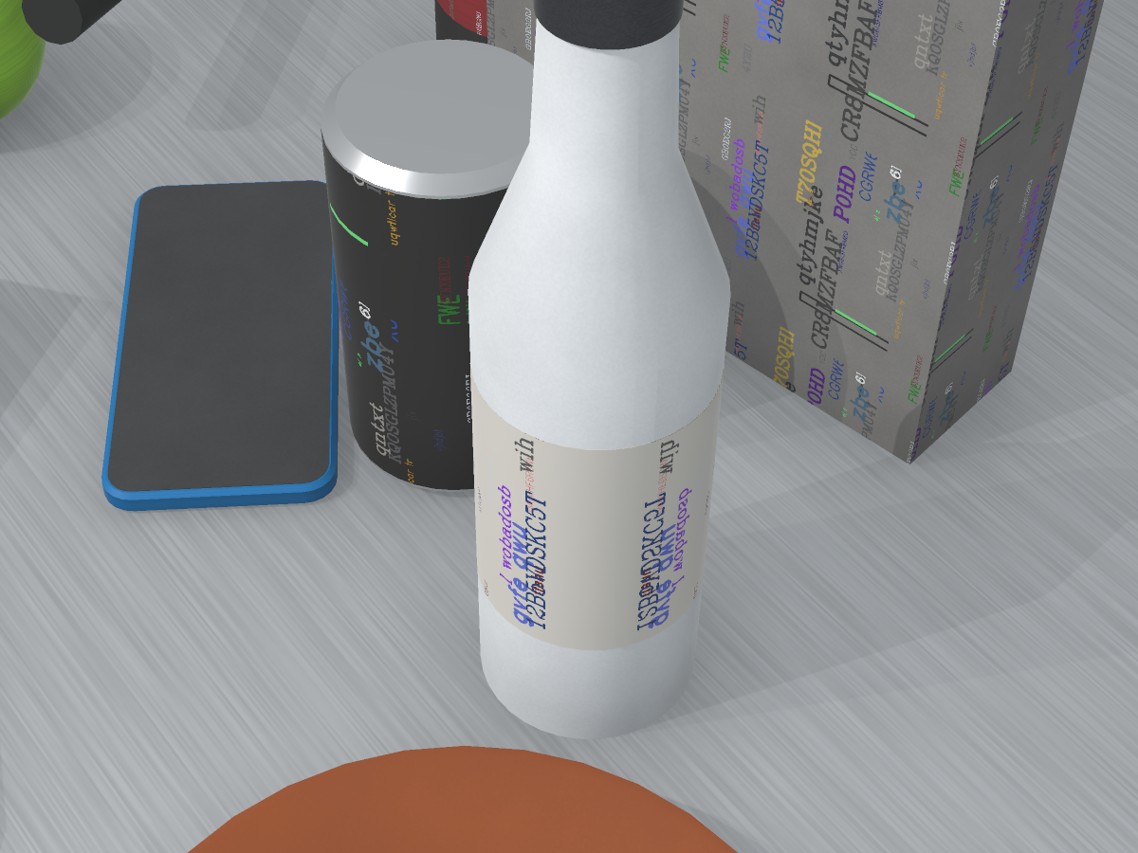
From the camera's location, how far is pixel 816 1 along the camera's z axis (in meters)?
0.519

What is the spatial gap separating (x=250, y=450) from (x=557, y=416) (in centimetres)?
17.6

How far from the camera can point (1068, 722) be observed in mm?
534

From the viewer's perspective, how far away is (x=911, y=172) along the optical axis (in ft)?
1.734

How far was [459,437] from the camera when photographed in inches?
22.27

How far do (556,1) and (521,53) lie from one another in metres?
0.243

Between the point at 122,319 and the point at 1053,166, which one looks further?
the point at 122,319

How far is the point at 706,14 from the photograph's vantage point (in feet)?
1.806

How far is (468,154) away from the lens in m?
0.505

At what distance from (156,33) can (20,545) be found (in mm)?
253

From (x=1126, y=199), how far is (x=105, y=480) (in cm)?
36.1

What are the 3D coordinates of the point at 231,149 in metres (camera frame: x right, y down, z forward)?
(-0.120, -0.099, 0.698)

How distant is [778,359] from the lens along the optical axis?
2.013 feet

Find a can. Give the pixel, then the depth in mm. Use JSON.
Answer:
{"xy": [417, 240], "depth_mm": 511}

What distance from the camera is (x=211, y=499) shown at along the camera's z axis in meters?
0.578

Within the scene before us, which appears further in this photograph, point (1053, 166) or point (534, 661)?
point (1053, 166)

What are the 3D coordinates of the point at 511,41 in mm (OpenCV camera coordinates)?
(-18, -122, 619)

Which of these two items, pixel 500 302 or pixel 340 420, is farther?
pixel 340 420
